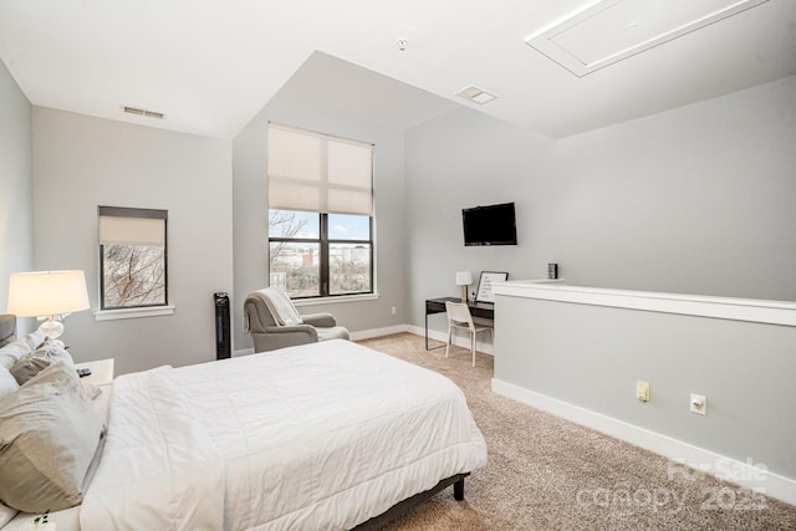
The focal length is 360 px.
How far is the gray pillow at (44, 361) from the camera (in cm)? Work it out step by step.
Opposite edges: (10, 372), (67, 349)
Real size: about 26.9 cm
Apparent size = sqrt((67 - 10)^2 + (372 - 349)^2) = 61 px
Distance = focal length * real size / apparent size = 360 * 26.9 / 61 = 158.8 cm
